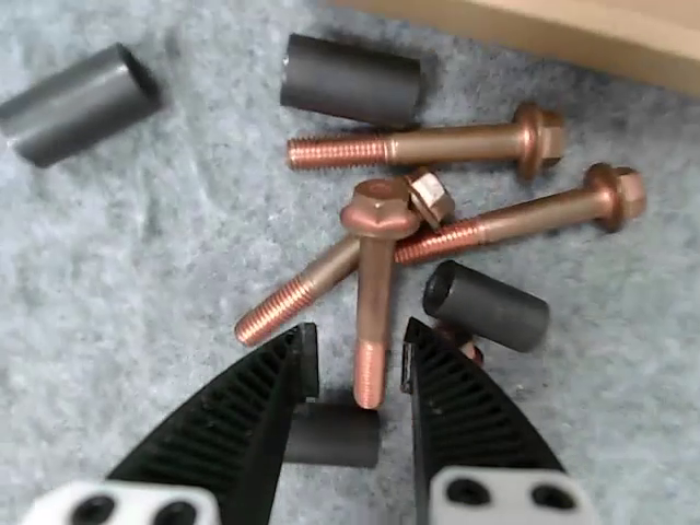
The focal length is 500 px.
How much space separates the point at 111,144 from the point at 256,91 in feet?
0.144

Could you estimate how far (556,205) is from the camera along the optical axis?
144mm

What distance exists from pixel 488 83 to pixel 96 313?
136 millimetres

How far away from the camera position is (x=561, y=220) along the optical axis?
0.476 feet

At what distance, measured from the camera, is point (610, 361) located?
17.2 centimetres

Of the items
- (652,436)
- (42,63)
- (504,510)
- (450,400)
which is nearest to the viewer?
(504,510)

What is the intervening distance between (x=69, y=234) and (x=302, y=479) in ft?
0.364

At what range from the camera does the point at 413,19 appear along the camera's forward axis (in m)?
0.135

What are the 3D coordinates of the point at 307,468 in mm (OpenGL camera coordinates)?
(-9, -74, -173)

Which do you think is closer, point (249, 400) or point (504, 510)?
point (504, 510)

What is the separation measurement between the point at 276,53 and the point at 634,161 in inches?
4.48

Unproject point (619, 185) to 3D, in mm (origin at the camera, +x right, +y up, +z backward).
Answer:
(80, 20, -140)

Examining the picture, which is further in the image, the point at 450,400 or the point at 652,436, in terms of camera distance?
the point at 652,436

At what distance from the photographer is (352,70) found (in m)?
0.128

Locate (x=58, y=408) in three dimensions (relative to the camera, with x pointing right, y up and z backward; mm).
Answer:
(-89, -49, -161)

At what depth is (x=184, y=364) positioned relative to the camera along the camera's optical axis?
0.160 metres

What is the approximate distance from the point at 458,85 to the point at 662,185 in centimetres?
7.4

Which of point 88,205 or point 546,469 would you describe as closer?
point 546,469

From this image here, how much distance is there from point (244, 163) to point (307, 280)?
0.039 m

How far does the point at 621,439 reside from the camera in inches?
7.16

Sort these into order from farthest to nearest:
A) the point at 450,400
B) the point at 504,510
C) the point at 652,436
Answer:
the point at 652,436, the point at 450,400, the point at 504,510

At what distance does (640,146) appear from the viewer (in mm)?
154

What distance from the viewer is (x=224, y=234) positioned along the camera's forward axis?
0.150m
